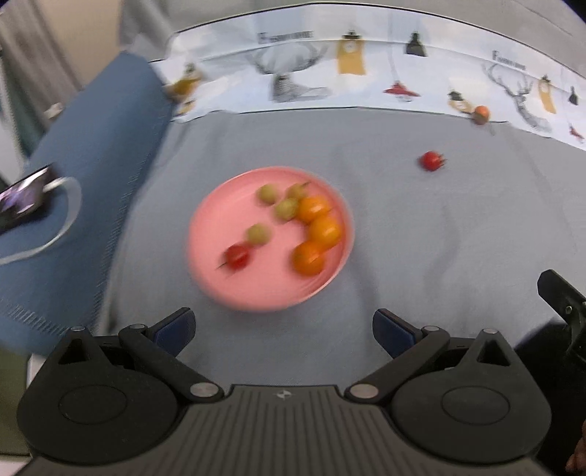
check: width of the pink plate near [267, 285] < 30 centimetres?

yes

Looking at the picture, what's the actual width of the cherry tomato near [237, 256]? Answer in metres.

0.03 metres

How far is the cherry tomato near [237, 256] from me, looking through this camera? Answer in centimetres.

30 centimetres

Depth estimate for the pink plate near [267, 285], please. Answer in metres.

0.31 metres

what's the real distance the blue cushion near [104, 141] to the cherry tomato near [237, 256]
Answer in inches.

11 inches

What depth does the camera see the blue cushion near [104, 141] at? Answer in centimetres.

31 centimetres

